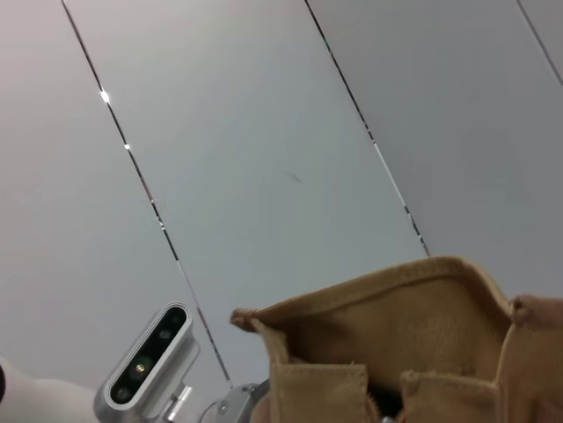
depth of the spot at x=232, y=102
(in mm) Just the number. 903
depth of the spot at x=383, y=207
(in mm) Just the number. 951
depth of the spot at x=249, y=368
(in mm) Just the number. 823
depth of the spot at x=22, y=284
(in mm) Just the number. 743
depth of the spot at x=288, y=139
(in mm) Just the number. 922
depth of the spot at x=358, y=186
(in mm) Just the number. 945
